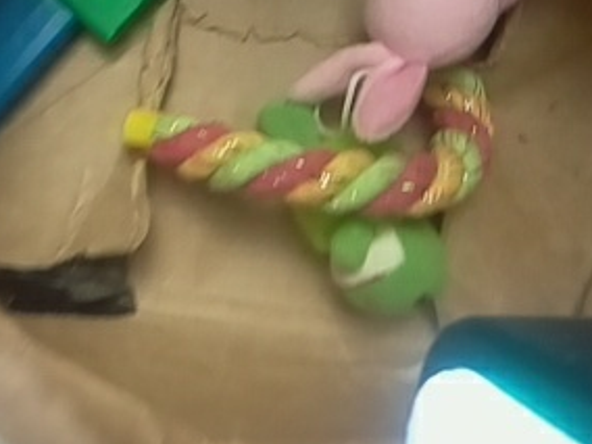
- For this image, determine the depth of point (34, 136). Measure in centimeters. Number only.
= 21.6
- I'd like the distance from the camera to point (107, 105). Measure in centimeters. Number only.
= 21.9
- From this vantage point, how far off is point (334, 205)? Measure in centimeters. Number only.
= 19.6
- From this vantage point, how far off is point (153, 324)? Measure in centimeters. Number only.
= 23.3
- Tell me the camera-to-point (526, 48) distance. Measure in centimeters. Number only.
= 24.6
